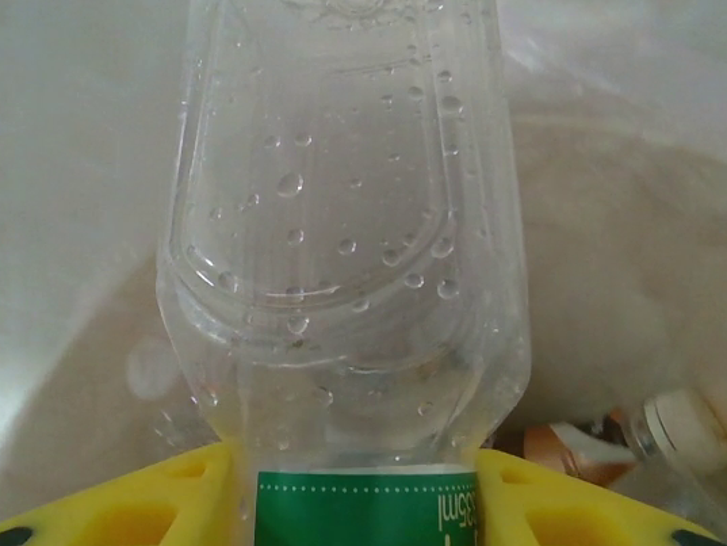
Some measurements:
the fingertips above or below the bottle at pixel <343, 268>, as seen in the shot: Below
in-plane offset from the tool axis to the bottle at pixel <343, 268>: Left by 0.002 m and up by 0.041 m
